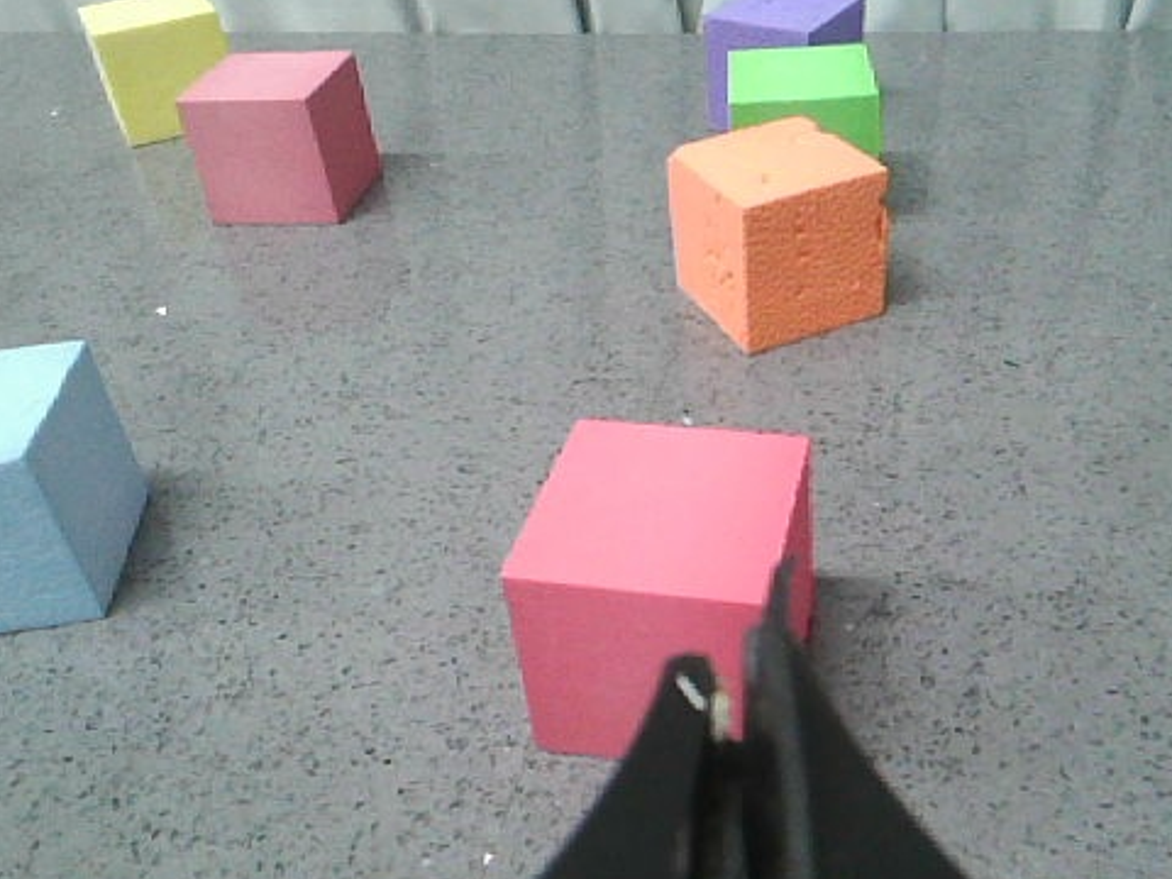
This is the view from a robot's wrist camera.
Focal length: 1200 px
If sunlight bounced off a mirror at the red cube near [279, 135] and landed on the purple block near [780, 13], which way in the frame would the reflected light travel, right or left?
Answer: right
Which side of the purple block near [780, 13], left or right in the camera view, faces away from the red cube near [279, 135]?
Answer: right
